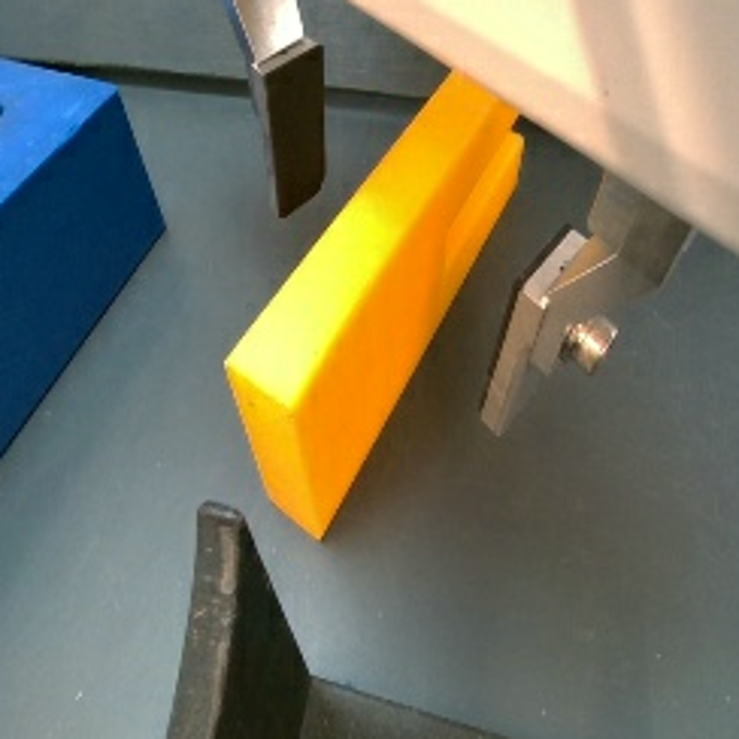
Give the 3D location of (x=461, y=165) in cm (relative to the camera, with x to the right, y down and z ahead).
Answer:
(2.8, -4.6, 14.5)

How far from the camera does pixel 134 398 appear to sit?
168 mm

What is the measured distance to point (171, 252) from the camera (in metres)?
0.205

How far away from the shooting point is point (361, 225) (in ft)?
0.413

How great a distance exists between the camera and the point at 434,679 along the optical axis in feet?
0.398

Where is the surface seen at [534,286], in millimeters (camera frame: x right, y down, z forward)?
(34, -13, 98)

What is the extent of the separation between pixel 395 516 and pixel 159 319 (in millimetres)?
112

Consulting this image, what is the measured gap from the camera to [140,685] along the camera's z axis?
0.122 metres

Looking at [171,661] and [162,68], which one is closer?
[171,661]

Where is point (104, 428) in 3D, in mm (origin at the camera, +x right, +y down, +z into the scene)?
(-92, 15, 162)

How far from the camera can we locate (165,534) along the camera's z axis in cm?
14.3

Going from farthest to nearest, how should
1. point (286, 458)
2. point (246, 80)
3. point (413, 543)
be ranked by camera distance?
point (246, 80), point (413, 543), point (286, 458)

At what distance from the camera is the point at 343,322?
4.35 inches

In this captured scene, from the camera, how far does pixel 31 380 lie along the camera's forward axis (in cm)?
16.3

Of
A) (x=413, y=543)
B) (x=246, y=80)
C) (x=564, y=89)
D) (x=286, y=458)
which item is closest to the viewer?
(x=564, y=89)

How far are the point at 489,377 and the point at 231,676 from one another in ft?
0.261

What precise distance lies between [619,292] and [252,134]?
0.202 m

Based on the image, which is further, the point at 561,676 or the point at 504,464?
the point at 504,464

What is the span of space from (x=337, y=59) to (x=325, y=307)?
0.574ft

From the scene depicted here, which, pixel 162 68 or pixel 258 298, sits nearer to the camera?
pixel 258 298

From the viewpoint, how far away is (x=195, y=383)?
0.170m

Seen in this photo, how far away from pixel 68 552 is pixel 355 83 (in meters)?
0.205

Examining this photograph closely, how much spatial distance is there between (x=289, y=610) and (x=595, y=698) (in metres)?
0.081
